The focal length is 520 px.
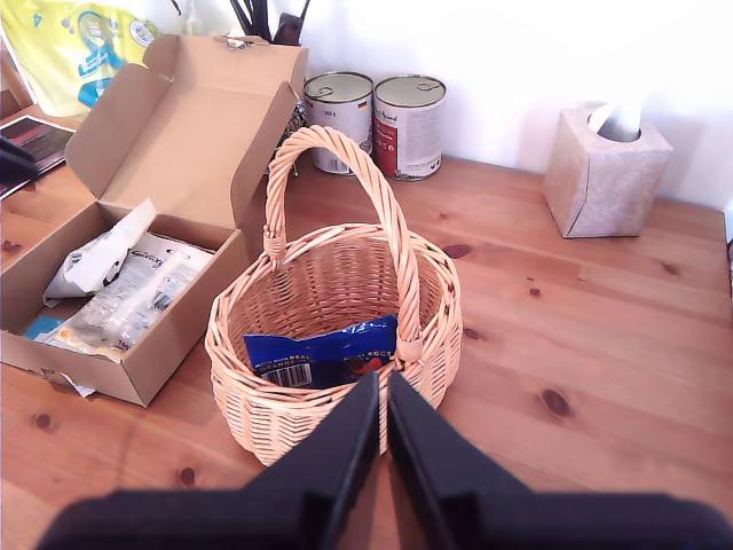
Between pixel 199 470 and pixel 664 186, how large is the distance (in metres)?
0.68

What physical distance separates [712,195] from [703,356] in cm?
29.1

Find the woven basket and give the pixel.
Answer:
[332, 287]

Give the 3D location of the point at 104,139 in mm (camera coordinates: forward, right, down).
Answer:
(641, -331, -170)

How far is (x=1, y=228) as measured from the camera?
70.4cm

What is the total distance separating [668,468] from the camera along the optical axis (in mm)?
437

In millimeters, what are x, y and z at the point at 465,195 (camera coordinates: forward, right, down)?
(740, 131, -118)

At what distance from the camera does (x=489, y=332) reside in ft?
1.80

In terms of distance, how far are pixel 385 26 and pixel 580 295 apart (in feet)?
1.49

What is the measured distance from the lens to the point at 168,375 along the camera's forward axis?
510 mm

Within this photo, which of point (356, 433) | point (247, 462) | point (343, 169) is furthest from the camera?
point (343, 169)

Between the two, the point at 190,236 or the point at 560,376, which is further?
the point at 190,236

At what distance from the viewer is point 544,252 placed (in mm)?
645

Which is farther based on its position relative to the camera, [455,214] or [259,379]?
[455,214]

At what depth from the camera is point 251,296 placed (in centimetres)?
44.9

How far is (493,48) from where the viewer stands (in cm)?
69.3

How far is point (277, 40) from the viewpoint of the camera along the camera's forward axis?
716mm

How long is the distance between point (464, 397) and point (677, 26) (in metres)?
0.49
